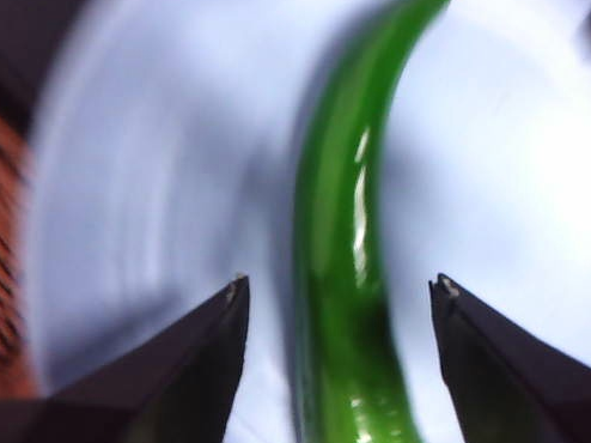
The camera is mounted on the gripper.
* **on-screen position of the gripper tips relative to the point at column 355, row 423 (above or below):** above
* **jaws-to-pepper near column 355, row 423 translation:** right: 4 millimetres, then down: 50 millimetres, then forward: 10 millimetres
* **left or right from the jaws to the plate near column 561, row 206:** right
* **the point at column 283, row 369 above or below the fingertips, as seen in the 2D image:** below
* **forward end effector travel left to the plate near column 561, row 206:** 64 millimetres
